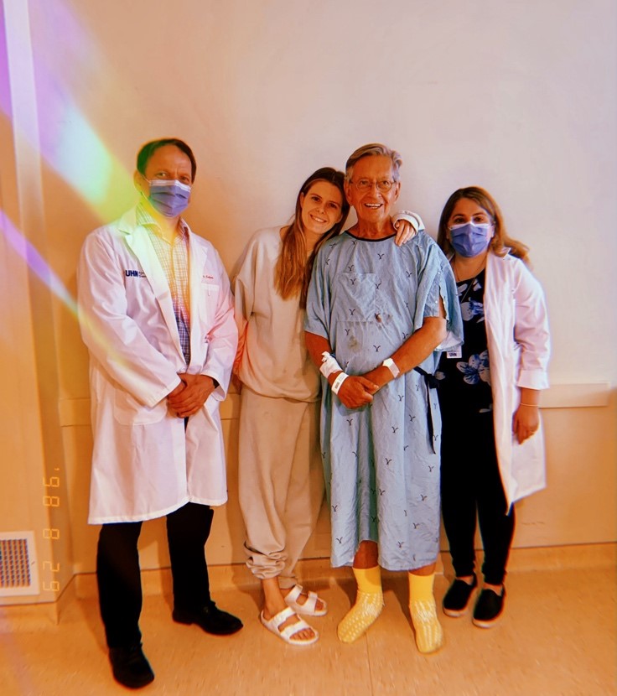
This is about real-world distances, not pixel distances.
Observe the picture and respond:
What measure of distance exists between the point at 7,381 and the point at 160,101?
3.76ft

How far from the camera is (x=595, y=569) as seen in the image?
218 centimetres

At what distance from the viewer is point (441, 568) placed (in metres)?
2.12

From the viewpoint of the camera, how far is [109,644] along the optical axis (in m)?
1.64

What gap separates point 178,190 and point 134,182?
205 mm

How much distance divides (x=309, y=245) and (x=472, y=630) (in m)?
1.48

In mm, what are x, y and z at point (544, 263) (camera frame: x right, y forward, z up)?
(954, 2078, 341)

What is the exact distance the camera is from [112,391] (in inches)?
64.0

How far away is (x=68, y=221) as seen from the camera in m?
1.92

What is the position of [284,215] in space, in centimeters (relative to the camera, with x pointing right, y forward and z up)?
(-9, 198, 51)

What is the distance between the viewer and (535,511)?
7.14ft

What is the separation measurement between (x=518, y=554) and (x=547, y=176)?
61.5 inches

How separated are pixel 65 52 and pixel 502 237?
5.59 feet

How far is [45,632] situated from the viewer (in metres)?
1.86

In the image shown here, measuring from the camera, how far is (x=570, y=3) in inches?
76.7

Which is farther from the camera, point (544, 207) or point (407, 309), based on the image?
point (544, 207)

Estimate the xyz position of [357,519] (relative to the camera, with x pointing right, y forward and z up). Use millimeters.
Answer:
(169, 1771, -591)

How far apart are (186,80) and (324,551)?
1.91 m

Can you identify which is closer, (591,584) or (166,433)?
(166,433)

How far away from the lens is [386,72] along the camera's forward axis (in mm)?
1931

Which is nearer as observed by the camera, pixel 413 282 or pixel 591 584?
pixel 413 282
